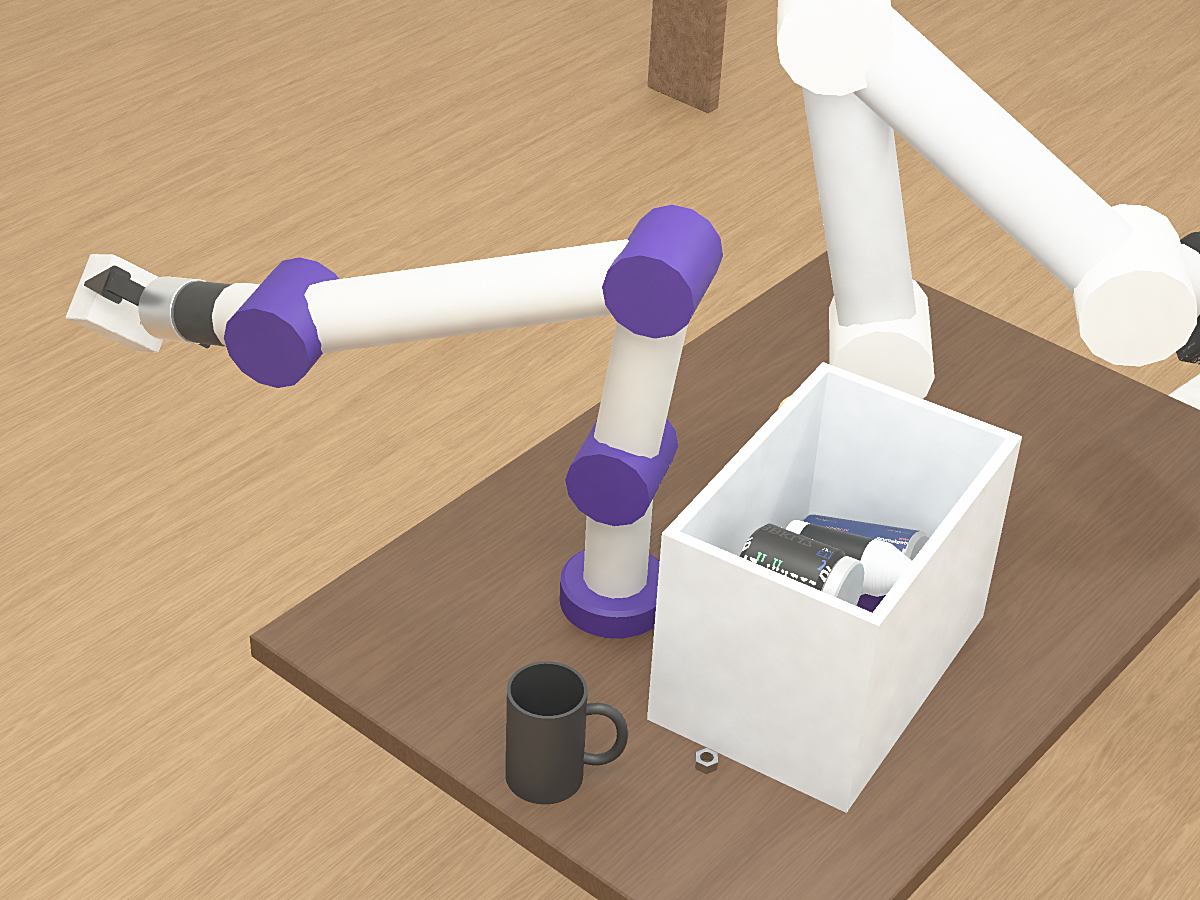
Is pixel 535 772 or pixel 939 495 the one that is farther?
pixel 939 495

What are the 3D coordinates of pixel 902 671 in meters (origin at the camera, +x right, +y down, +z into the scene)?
(0.260, 0.190, 1.718)

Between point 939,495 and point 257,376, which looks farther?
point 939,495

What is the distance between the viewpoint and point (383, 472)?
323.6cm

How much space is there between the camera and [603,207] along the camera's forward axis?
3.915 m

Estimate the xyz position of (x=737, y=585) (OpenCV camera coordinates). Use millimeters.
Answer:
(114, 112, 1652)

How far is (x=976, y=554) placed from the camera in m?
1.806

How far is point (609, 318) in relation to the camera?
361.1 cm

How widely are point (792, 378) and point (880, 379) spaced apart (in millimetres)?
213

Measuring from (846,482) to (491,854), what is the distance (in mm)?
937

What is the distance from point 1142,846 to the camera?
2675 millimetres

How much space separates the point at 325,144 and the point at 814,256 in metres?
1.032

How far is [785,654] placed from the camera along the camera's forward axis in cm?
166.4

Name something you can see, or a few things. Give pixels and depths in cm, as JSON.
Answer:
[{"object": "mug", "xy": [552, 741], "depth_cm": 167.1}]

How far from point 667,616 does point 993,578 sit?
16.53 inches

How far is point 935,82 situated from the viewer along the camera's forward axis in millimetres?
1812

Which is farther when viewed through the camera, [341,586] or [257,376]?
[341,586]

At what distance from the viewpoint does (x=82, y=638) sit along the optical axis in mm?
2904
